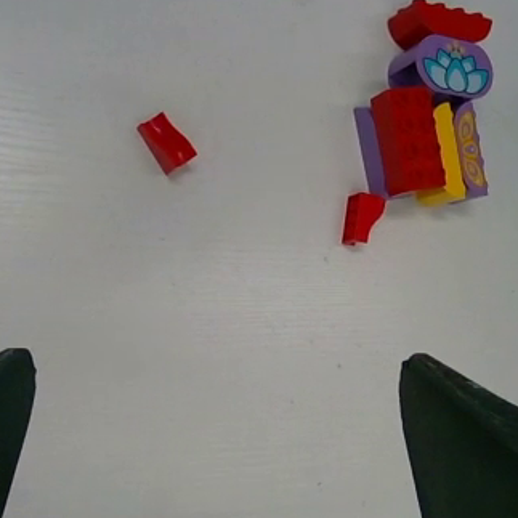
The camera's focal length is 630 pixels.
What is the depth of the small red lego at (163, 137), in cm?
34.9
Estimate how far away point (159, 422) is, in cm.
34.8
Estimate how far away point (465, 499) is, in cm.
10.6
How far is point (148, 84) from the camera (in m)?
0.36
